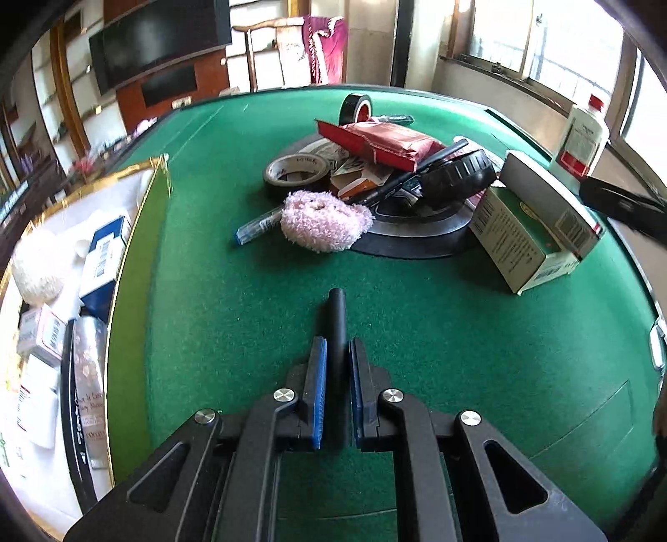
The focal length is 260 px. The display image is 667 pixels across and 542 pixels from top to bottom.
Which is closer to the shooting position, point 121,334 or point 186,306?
point 121,334

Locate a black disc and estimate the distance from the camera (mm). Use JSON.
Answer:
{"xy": [417, 242], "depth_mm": 171}

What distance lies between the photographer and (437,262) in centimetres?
16.3

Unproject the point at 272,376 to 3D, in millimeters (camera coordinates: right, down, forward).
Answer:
(-30, 46, 117)

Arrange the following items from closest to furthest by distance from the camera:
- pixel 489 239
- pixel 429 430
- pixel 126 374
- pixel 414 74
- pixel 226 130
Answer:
pixel 429 430
pixel 126 374
pixel 489 239
pixel 226 130
pixel 414 74

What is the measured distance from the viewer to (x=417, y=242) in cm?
17.1

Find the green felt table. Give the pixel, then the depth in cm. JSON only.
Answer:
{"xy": [250, 334], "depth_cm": 13.0}

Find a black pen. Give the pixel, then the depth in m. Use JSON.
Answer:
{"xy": [339, 317], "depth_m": 0.128}

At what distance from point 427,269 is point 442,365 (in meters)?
0.063

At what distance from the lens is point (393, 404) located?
0.242 ft

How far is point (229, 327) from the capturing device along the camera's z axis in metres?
0.132

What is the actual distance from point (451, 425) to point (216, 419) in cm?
7.4

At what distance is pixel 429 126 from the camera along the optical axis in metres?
0.324

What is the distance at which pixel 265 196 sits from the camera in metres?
0.199

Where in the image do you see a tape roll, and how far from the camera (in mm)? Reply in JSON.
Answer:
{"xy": [294, 173], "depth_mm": 213}

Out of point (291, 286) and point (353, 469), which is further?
point (291, 286)

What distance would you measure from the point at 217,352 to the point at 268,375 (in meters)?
0.031

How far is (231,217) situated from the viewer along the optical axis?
0.183 meters

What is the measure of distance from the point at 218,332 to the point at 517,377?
174mm

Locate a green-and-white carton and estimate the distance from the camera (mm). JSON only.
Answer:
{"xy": [517, 246], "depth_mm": 136}

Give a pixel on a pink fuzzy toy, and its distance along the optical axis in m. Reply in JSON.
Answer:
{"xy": [323, 223], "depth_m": 0.139}

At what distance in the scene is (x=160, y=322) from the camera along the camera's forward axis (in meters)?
0.130

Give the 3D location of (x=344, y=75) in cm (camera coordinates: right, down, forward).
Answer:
(7.4, -149.6, 139.5)
